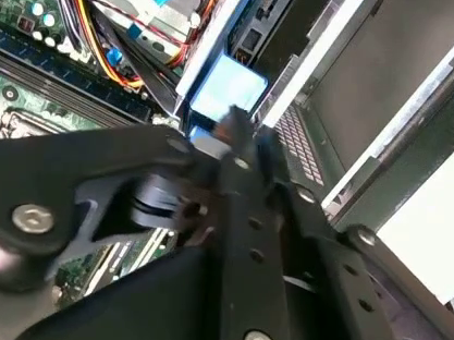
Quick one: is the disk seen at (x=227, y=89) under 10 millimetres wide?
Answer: No
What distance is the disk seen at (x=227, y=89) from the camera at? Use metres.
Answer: 0.175 metres
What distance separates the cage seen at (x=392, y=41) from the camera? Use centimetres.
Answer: 24.6 centimetres
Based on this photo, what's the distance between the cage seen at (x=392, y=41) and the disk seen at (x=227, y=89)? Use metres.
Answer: 0.126 metres
